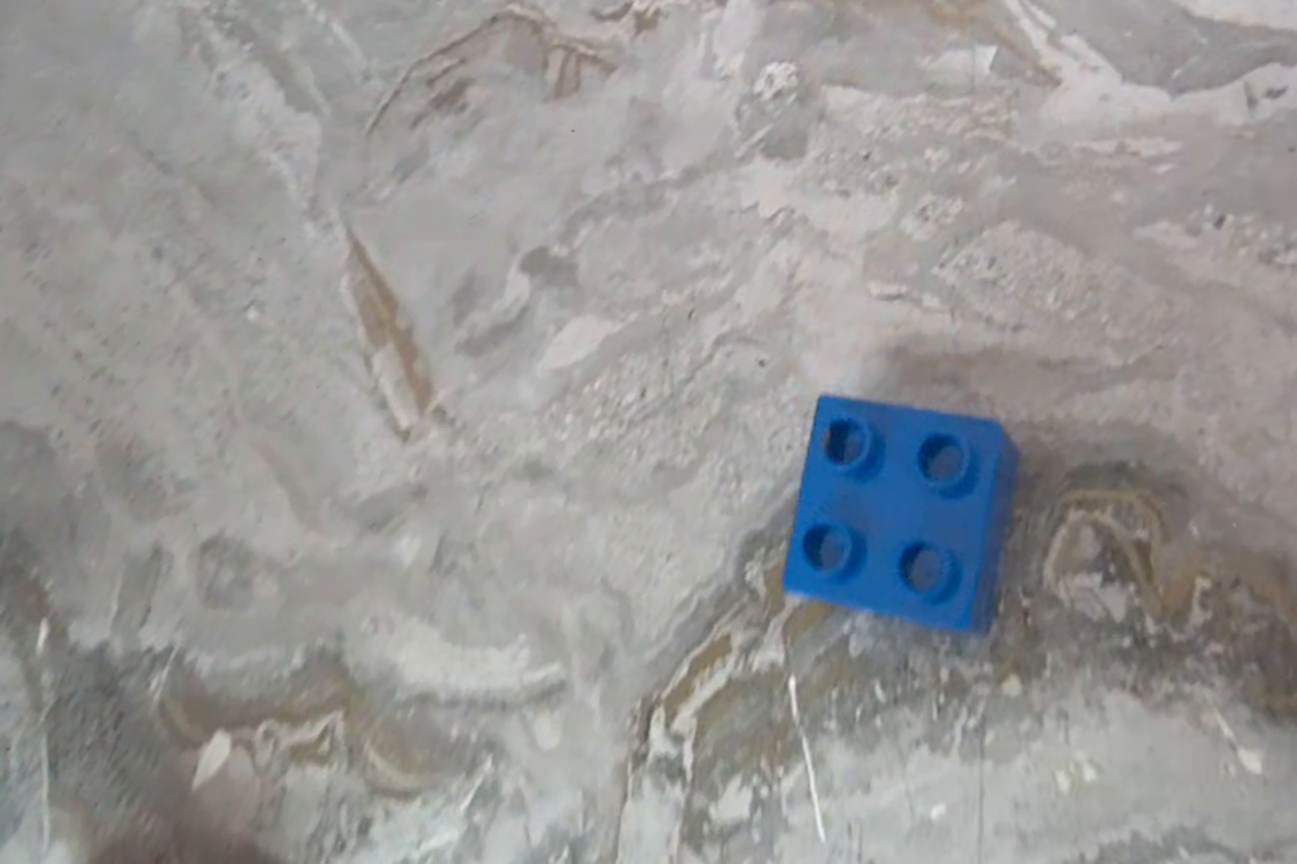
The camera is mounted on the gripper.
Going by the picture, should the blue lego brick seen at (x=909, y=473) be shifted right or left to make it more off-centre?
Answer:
right
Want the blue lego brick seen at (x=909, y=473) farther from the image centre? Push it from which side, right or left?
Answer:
left
